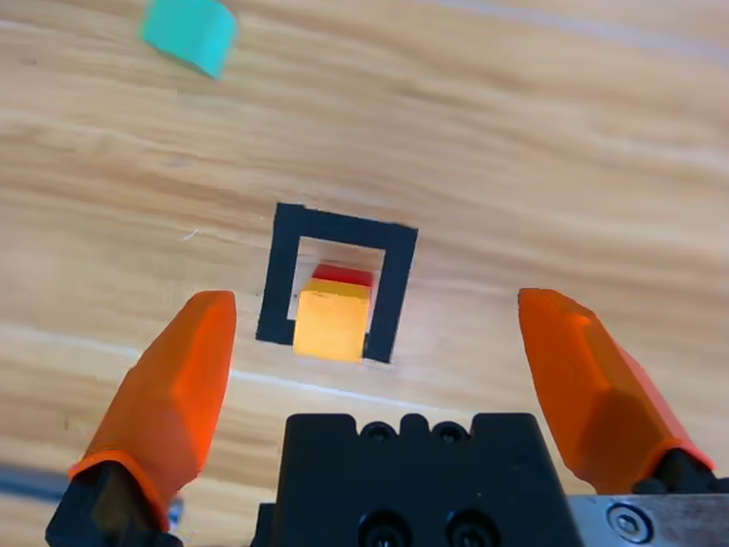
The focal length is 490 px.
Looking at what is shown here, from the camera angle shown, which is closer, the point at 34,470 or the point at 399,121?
the point at 399,121

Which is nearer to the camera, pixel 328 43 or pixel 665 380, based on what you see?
pixel 328 43

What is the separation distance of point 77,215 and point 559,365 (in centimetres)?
35.4

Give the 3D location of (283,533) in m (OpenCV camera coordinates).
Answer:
(-0.011, 0.034, 0.064)

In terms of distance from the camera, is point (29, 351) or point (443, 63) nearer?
point (443, 63)

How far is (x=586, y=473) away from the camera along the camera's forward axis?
0.358ft

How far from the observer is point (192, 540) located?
38.9cm

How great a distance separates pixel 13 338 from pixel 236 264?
18.4 centimetres

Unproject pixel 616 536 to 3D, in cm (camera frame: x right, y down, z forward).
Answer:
(3.7, 3.9, 7.2)

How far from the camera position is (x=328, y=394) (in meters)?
0.371

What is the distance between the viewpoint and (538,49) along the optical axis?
1.099 feet

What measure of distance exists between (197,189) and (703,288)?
0.372m

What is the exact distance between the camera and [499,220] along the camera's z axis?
35.2cm

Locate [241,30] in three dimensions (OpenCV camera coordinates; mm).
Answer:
(-84, -166, 336)

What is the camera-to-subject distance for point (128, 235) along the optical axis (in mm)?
356

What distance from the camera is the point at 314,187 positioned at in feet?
1.149

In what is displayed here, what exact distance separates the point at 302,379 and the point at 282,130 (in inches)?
7.16

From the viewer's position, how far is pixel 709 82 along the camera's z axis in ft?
1.104

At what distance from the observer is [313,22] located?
1.098ft

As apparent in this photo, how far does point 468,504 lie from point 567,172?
0.323 m

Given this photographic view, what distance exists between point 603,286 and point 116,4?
395mm
